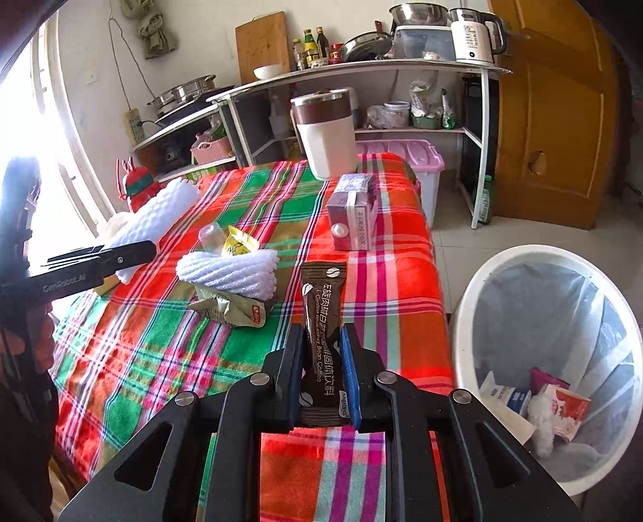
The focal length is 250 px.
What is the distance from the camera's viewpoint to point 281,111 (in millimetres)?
1052

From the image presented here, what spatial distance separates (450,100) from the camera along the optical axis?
84.5 centimetres

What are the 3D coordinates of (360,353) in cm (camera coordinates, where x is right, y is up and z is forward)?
(1.7, -3.4, 9.6)

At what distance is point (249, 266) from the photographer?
0.621 ft

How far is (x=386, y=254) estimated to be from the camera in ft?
0.731

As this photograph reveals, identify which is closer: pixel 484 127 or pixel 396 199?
pixel 396 199

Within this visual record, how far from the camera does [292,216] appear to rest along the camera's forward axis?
12.07 inches

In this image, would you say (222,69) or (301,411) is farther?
(222,69)

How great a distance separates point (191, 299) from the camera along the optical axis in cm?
23.5

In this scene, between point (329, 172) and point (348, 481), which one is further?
point (329, 172)

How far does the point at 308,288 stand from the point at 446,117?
46.93 inches

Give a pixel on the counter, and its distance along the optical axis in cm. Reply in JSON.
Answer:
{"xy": [402, 321], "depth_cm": 17.2}

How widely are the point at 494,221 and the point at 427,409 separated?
1260mm

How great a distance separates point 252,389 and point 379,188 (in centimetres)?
30.5

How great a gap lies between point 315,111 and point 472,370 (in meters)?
0.342

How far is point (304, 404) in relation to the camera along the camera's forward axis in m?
0.094

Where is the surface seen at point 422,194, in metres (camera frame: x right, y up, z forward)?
(0.400, 0.294, 0.867)

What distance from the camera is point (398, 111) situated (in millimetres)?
923
